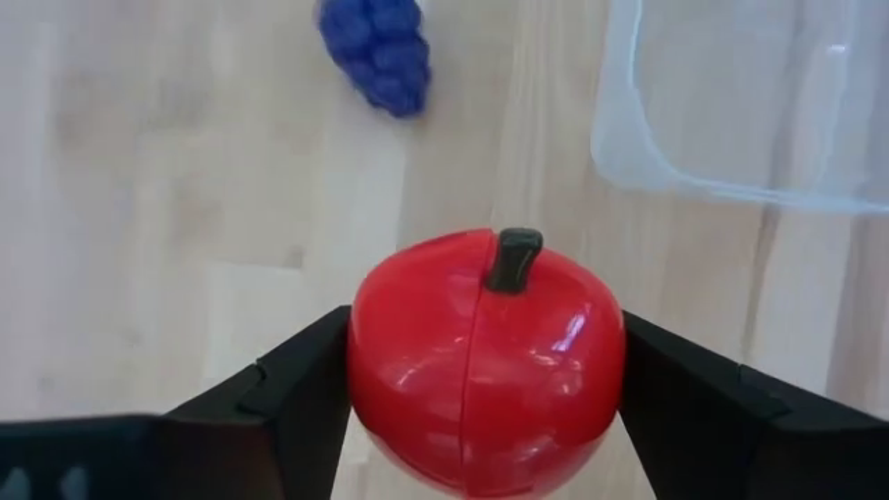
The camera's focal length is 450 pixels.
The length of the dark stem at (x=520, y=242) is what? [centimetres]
1.2 cm
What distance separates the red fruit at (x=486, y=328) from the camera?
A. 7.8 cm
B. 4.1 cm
A. 7.8 cm
